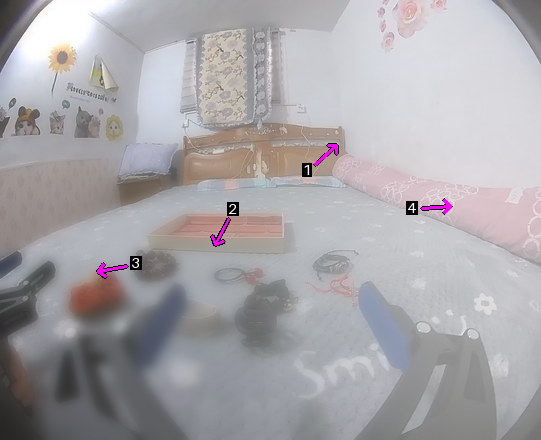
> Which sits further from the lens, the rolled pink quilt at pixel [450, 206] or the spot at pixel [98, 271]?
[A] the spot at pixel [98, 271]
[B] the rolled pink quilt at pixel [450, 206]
B
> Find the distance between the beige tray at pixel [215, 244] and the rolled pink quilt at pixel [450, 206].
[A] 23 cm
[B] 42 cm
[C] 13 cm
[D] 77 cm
D
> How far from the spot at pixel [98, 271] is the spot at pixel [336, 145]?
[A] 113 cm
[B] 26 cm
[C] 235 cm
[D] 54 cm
C
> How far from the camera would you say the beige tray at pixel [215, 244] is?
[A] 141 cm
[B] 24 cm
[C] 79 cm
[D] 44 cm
D
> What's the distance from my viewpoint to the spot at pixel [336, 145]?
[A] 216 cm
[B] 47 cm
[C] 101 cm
A
